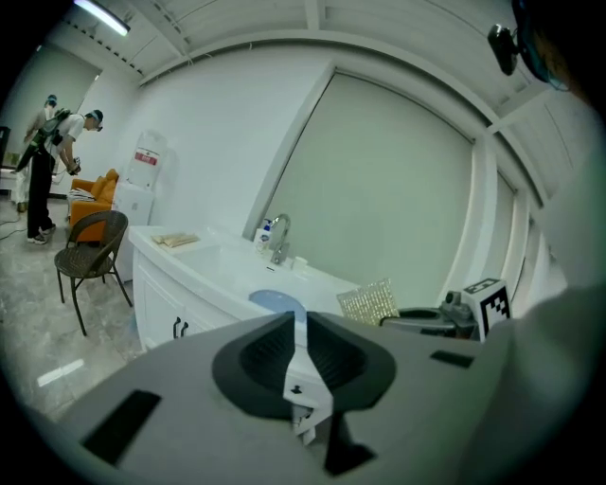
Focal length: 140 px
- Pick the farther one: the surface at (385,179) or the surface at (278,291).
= surface at (385,179)
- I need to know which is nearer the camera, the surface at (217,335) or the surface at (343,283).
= surface at (217,335)
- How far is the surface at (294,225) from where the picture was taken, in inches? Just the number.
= 37.4
